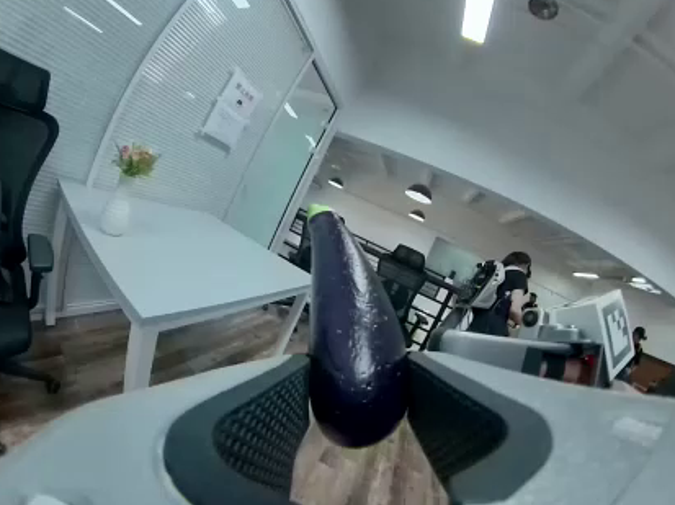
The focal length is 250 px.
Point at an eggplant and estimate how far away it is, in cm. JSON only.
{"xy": [347, 327], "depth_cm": 9.8}
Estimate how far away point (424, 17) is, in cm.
218.1
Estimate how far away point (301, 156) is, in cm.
267.9
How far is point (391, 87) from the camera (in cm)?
297.6
